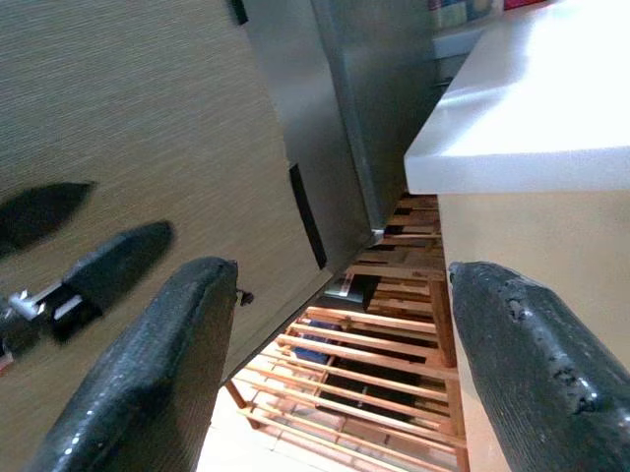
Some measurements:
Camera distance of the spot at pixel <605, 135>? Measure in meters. 0.259 m
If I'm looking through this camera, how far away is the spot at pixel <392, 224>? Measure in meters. 0.523 m
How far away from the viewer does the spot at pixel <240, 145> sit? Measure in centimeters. 31.9 cm
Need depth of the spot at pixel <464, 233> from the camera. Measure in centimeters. 33.9 cm
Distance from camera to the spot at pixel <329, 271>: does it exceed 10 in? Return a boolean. true
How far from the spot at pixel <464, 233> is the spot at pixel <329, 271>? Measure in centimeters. 15.7 cm
